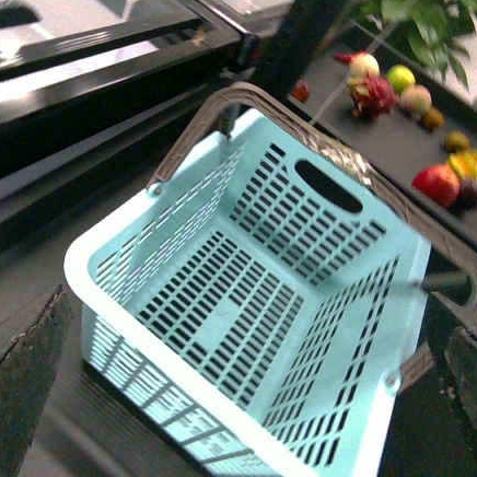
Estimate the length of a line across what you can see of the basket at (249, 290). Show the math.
True size ≈ 27.8 cm
Edge pixels: (138, 193), (389, 419)
Size in the image = √((389 - 138)² + (419 - 193)²) = 338 px
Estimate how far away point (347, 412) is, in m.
0.391
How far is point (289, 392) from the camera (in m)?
0.529
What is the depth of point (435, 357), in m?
0.096
